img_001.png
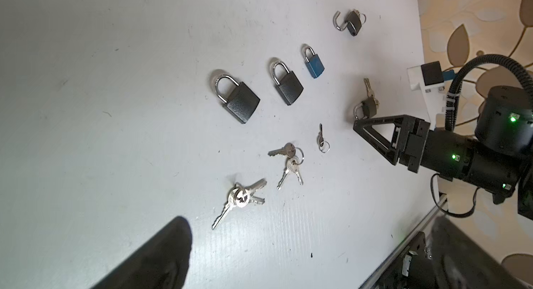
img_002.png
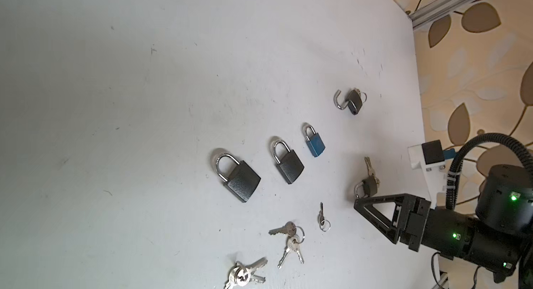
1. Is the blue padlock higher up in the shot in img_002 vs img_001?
no
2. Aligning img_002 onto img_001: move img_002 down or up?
up
